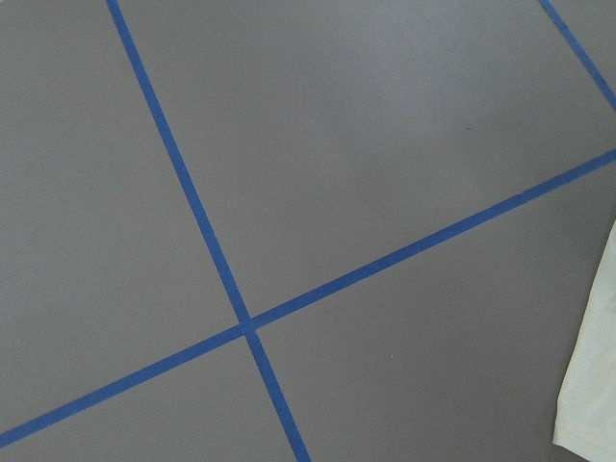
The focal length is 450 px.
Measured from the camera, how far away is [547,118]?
1.369ft

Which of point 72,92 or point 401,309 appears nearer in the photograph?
point 401,309

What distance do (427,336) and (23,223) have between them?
0.356m

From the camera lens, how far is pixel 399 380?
0.357m

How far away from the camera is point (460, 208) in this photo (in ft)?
1.293

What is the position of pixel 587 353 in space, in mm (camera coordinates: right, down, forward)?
(225, 97, 360)

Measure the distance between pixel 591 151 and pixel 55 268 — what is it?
1.592ft

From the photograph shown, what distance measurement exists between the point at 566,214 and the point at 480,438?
0.672ft

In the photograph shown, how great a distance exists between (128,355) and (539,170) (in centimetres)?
38.8

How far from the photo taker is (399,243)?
1.265 ft

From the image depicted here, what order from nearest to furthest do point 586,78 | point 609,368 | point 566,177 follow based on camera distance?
point 609,368 < point 566,177 < point 586,78

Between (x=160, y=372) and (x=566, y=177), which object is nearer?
(x=160, y=372)

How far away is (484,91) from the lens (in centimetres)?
42.3

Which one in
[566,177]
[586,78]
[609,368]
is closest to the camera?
[609,368]

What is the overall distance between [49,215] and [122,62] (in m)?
0.160

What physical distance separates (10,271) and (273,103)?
27.0 centimetres

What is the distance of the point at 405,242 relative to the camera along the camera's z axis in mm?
386

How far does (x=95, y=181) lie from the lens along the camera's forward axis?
0.396m

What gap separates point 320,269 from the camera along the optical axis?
0.379 meters

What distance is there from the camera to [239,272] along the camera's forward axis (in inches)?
14.86

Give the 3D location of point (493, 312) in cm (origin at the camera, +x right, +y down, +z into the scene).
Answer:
(15.3, 6.5, 37.2)

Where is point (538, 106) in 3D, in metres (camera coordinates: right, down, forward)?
(0.216, -0.120, 0.420)

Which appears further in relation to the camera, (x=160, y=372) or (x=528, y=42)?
(x=528, y=42)
